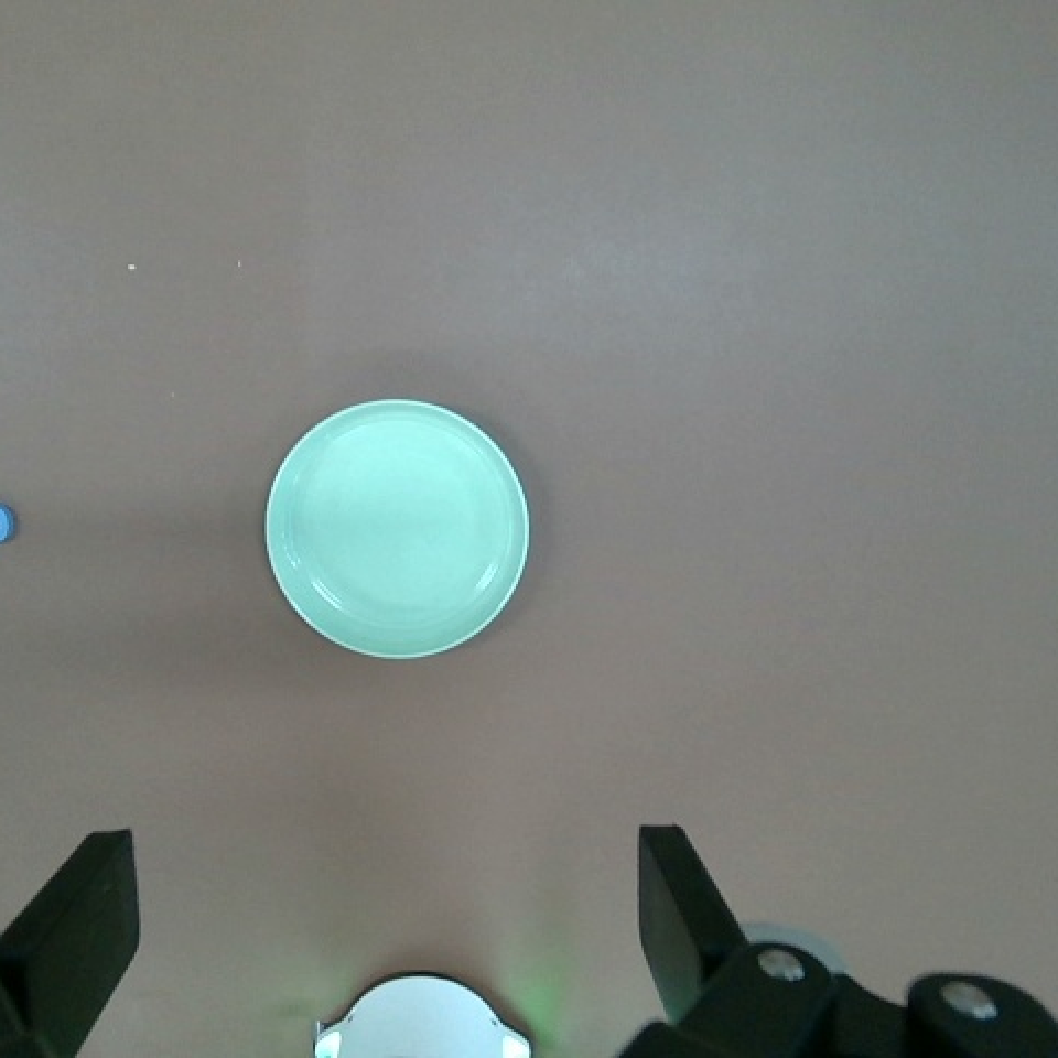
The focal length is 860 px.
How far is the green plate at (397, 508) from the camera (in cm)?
65.2
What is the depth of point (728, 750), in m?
0.695
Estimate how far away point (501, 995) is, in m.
0.743
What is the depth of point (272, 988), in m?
0.748
